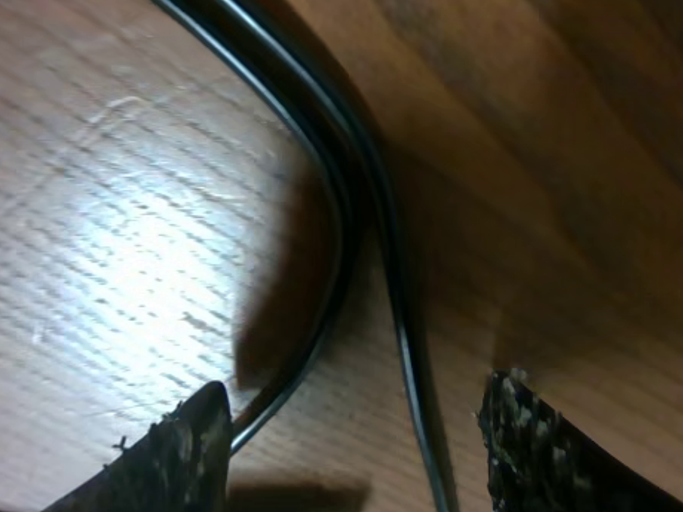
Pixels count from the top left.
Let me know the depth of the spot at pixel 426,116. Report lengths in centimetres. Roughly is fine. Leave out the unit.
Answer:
9
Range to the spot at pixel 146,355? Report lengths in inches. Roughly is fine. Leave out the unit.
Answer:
4
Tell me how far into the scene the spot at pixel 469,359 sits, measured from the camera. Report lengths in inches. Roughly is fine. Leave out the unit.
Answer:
4
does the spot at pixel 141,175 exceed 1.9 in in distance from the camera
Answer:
yes
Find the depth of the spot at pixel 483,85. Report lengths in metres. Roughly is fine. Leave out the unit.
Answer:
0.08
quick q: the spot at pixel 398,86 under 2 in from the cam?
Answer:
no
